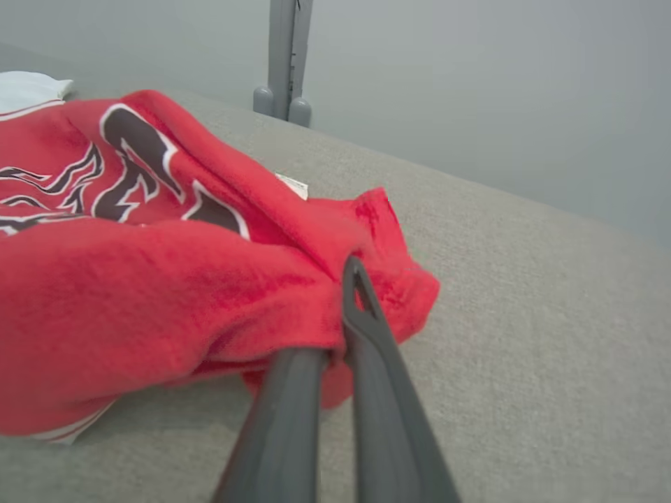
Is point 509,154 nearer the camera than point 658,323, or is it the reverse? Point 658,323
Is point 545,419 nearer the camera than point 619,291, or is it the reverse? Point 545,419
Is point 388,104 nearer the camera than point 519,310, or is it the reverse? Point 519,310
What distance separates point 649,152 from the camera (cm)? 48.2 cm
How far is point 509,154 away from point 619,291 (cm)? 37.0 cm
